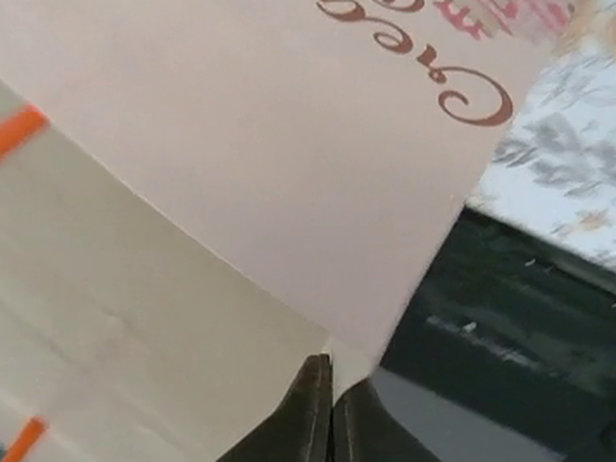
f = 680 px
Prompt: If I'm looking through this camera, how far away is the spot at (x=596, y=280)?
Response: 37.4 centimeters

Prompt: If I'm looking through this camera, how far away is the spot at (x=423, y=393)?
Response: 45.1 centimeters

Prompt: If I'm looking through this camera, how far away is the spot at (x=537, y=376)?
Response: 41.3 centimeters

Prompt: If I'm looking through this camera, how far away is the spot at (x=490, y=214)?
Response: 38.1 centimeters

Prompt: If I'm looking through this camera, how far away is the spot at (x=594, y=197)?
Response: 35.6 centimeters

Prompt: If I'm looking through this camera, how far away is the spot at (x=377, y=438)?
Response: 9.5 centimeters

